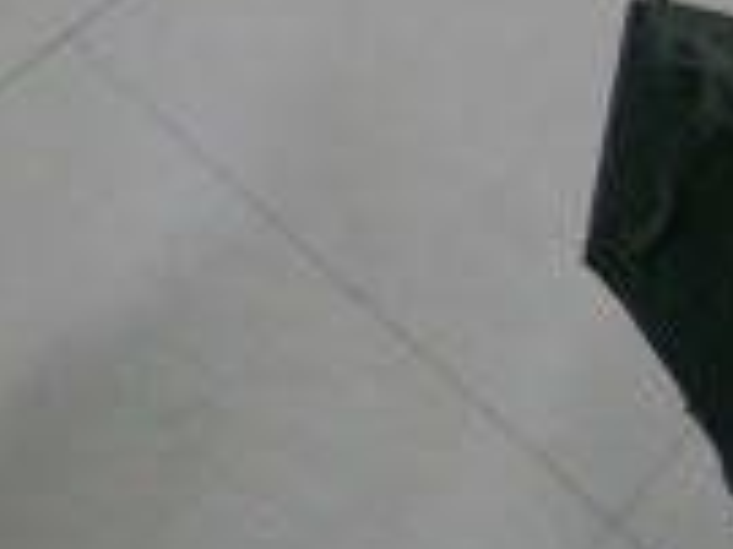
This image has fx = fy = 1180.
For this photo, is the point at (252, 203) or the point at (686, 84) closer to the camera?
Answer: The point at (686, 84).
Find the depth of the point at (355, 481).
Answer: 13.8 centimetres.
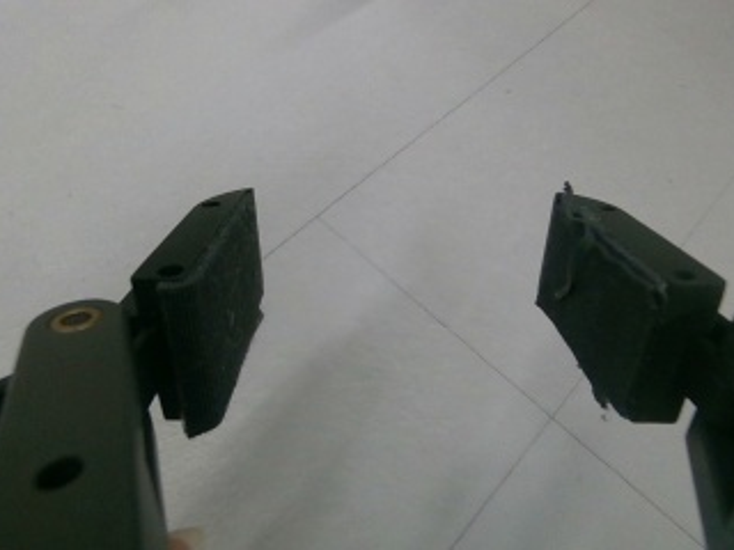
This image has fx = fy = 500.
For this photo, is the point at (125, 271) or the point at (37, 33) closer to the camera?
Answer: The point at (125, 271).
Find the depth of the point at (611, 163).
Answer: 17.7 centimetres.
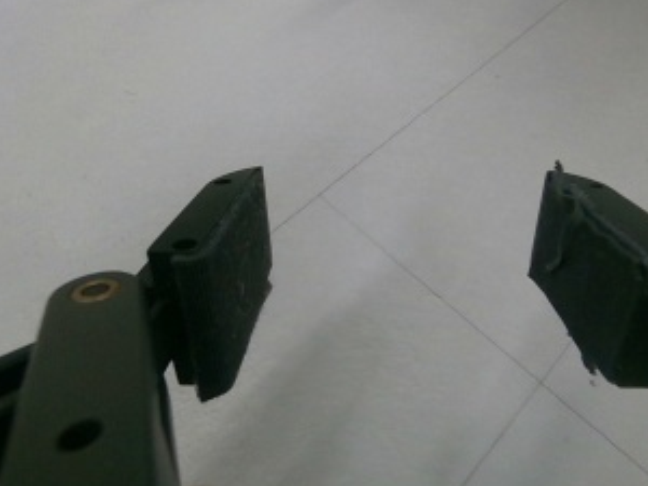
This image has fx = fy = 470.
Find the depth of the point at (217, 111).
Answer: 18.5 centimetres.
